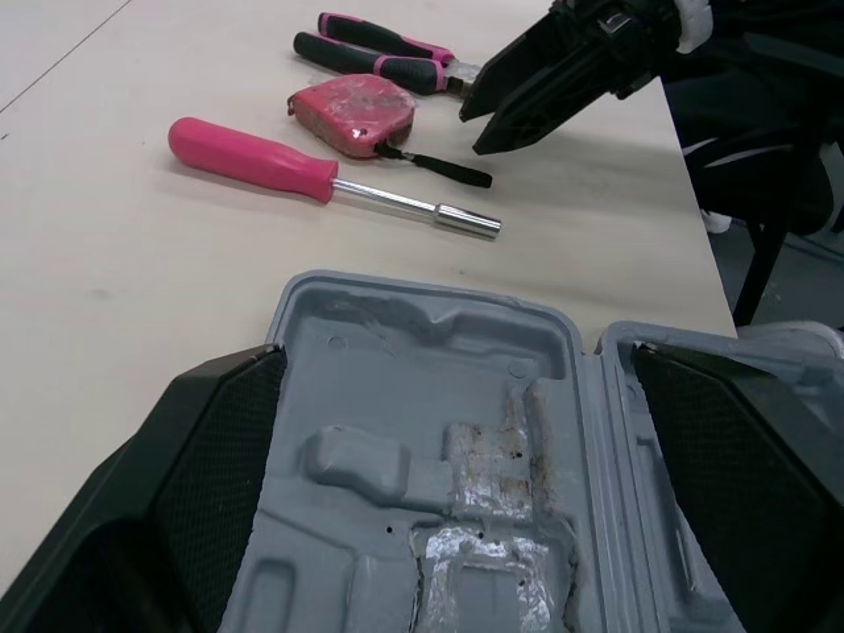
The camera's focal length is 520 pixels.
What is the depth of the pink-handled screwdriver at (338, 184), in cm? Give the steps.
Actual size ≈ 17.3 cm
Opposite edges: (169, 135), (498, 230)
Apparent size = √((498 - 169)² + (230 - 135)²) = 342 px
Distance from the camera = focal length × actual size / apparent size = 520 × 17.3 / 342 = 26.3 cm
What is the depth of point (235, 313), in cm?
21.8
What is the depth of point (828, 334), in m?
0.317
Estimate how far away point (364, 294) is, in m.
0.212
